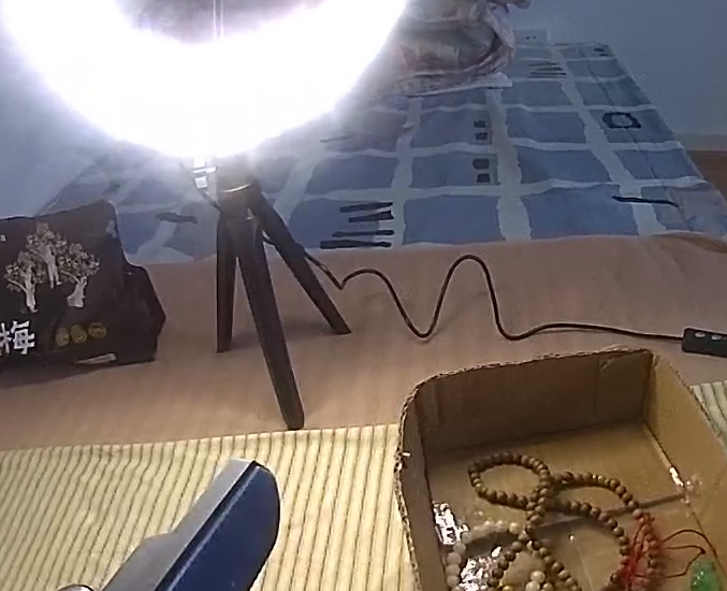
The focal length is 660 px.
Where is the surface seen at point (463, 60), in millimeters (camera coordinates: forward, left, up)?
(1156, -170, 431)

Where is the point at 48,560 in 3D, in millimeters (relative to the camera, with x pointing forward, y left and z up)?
(400, 231, -179)

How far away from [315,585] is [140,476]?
16.7 cm

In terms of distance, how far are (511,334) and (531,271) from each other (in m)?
0.101

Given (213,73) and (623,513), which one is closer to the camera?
(623,513)

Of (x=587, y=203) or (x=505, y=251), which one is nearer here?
(x=505, y=251)

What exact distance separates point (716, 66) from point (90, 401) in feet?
5.461

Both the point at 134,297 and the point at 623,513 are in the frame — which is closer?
the point at 623,513

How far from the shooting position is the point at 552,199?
2.513 ft

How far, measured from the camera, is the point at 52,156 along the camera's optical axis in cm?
102.4

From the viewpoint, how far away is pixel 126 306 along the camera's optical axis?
21.71 inches

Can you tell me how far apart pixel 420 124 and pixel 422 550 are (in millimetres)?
848

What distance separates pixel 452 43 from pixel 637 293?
0.744 m

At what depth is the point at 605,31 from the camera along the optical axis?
152.4 centimetres

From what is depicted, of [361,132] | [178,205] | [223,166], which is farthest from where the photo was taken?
[361,132]

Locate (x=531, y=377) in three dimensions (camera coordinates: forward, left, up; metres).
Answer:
(0.411, -0.106, -0.053)

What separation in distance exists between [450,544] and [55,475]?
31.3 cm

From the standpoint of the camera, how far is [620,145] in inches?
35.73

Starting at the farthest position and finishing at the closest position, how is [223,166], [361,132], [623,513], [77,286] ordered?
1. [361,132]
2. [77,286]
3. [223,166]
4. [623,513]

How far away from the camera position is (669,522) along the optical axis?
1.148 feet

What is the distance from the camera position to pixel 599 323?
1.752ft

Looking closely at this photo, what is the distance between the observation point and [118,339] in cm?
56.5

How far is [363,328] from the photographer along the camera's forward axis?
0.584 m
